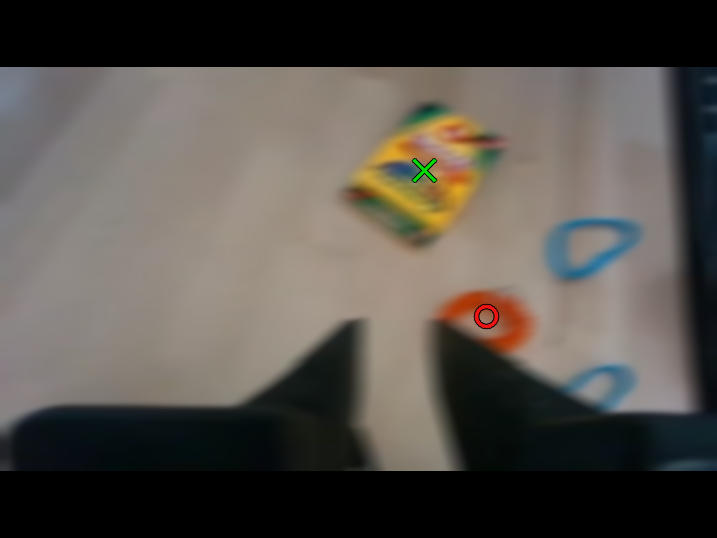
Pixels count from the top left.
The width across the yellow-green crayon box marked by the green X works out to 0.072m.
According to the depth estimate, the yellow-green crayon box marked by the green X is 0.264m from the camera.
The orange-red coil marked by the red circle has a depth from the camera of 0.236m.
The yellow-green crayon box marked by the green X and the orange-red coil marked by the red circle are 0.112m apart.
